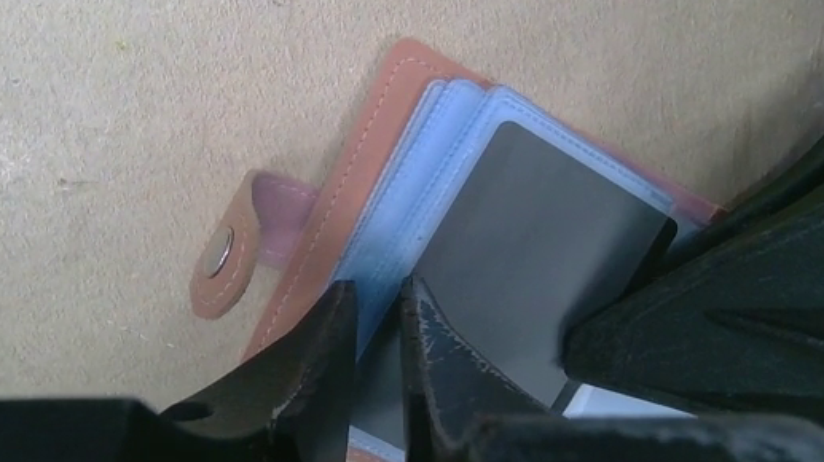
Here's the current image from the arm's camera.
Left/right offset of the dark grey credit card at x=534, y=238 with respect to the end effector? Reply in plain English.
The arm's lateral step to align the jaws with the dark grey credit card at x=534, y=238 is 4 cm to the right.
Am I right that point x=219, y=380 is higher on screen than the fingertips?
No.
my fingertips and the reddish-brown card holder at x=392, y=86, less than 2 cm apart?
no
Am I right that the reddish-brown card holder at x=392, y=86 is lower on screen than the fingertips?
No.
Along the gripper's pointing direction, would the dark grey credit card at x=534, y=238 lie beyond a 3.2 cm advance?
no
